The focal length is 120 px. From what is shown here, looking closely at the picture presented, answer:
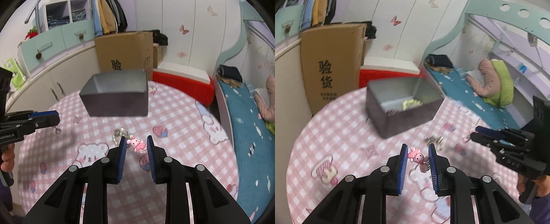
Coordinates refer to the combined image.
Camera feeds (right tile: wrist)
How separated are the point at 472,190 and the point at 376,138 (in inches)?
7.31

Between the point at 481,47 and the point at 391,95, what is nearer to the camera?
the point at 391,95

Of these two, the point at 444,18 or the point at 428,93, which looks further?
the point at 444,18

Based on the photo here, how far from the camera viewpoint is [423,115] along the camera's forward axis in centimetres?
24.3

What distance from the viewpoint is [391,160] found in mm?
91

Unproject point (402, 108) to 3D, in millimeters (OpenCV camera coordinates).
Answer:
(-24, -10, 289)

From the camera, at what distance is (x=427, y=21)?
44.81 inches

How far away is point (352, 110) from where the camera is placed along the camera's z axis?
0.239 metres

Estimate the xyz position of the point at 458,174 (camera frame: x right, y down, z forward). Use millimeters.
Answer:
(31, 43, 69)

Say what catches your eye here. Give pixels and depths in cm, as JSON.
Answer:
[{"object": "grey storage box", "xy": [399, 106], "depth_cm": 29.3}, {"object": "pink bunny charm", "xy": [416, 155], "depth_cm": 12.6}, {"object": "pink checked tablecloth", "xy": [342, 143], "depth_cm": 18.0}]

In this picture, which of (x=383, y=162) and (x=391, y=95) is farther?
(x=391, y=95)

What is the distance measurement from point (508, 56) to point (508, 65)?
7.96 inches

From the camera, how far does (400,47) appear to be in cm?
133.6

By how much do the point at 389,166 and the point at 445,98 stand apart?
0.346 meters

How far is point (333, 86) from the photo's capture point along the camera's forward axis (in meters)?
0.719

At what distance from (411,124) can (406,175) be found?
0.100 meters

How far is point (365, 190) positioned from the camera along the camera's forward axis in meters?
0.062

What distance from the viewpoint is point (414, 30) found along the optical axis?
1.205 metres
